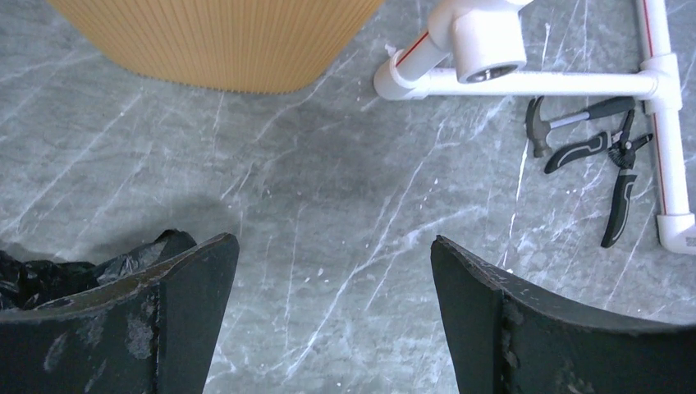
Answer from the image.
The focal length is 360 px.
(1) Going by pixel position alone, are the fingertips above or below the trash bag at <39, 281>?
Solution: above
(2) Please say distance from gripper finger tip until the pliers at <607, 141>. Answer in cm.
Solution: about 41.7 cm
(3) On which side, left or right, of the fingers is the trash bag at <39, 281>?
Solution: left
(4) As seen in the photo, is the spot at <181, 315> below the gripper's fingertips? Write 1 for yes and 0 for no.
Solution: 1
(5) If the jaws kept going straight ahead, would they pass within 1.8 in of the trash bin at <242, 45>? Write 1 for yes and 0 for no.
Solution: 0
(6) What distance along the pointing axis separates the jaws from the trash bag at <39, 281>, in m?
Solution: about 0.024 m
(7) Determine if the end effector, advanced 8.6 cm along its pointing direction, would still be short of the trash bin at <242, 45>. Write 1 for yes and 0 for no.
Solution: 1
